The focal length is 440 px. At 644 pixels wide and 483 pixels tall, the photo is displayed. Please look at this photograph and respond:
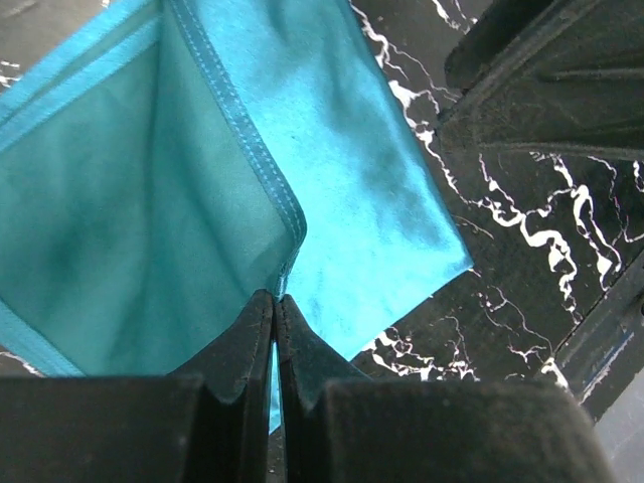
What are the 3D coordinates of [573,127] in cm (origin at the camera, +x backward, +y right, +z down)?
(-13.3, 7.2, -3.3)

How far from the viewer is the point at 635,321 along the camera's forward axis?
1.441 ft

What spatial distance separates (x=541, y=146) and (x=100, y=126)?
0.183 meters

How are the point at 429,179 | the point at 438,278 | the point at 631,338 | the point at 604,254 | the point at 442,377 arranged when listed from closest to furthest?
1. the point at 429,179
2. the point at 438,278
3. the point at 442,377
4. the point at 604,254
5. the point at 631,338

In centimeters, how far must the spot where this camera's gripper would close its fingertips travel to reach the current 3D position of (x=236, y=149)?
6.3

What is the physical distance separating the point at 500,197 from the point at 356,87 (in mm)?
141

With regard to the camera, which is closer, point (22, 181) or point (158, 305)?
point (22, 181)

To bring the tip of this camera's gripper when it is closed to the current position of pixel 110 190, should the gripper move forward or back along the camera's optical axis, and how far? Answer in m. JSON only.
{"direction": "forward", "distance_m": 0.058}

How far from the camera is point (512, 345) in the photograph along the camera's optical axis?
1.229 feet

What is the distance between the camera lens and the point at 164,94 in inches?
7.73

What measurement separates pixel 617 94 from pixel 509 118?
2.6 centimetres

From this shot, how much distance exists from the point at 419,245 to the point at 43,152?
0.724 ft

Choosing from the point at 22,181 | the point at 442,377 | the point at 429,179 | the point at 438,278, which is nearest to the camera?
the point at 22,181

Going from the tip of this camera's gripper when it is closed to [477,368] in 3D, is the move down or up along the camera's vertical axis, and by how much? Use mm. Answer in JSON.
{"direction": "down", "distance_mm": 84}

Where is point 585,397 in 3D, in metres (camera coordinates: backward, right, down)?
(-0.442, 0.253, 0.152)

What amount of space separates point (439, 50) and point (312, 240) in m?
0.136

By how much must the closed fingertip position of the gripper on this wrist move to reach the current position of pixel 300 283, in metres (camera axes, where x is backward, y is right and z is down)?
(-0.119, 0.003, 0.007)

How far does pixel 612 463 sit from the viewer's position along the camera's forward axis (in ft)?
1.652

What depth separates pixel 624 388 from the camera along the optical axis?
18.40 inches

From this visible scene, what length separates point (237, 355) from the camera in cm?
8.7

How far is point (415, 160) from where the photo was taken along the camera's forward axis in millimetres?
277

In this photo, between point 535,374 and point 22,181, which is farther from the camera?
point 535,374

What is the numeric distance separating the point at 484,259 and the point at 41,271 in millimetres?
288

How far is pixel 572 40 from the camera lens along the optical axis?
4.68 inches

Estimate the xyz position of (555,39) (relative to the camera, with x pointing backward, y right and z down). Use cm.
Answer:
(-12.0, 6.1, -5.3)

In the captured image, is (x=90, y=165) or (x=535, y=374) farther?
(x=535, y=374)

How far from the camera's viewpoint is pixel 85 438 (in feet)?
0.095
